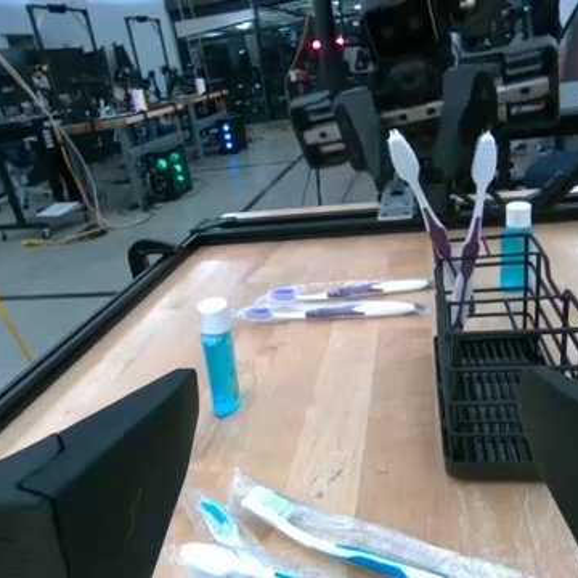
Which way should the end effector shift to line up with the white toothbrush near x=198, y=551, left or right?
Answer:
left
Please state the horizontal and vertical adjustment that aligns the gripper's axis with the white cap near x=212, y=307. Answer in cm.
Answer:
left: 8.2 cm, down: 8.5 cm
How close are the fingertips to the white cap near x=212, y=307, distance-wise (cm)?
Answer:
28.7 cm
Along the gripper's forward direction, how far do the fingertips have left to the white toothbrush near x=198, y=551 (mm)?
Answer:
120 mm
